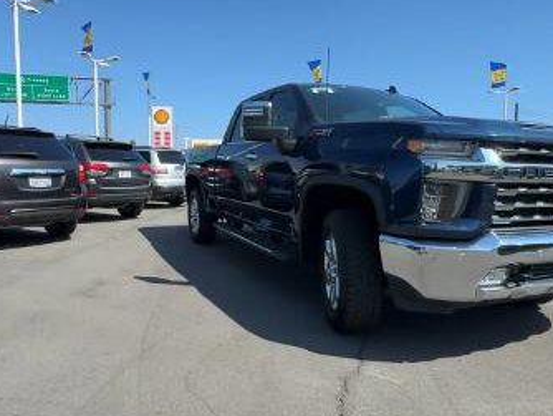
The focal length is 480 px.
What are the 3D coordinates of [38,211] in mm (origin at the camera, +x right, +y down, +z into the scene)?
(-3242, 48, 6588)

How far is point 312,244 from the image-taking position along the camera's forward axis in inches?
155

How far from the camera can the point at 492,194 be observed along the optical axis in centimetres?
276

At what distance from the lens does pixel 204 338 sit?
3.43 meters

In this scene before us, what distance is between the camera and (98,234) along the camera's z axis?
8.24 metres

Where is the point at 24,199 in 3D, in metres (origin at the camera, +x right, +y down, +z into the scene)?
(-3.38, -0.11, 6.46)

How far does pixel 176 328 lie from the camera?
143 inches

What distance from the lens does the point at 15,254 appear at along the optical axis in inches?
252

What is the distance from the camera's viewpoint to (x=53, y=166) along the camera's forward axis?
679 cm

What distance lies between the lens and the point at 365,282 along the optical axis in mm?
3240

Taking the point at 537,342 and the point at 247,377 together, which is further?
the point at 537,342

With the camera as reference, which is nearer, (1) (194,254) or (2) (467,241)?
(2) (467,241)

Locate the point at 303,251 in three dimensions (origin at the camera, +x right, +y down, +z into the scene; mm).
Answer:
(222, 351, 3902)

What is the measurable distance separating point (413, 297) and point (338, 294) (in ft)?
2.06

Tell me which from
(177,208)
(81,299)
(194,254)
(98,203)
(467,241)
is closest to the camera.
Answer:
(467,241)

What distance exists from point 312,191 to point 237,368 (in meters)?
1.50

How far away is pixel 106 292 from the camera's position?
4644 millimetres

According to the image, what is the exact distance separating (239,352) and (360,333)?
911 millimetres

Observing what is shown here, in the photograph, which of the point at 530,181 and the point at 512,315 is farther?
the point at 512,315

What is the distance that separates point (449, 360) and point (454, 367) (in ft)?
0.33

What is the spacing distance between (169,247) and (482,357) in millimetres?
4898

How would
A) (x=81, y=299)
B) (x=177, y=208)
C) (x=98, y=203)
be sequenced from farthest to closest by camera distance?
1. (x=177, y=208)
2. (x=98, y=203)
3. (x=81, y=299)

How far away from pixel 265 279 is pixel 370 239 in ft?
7.09
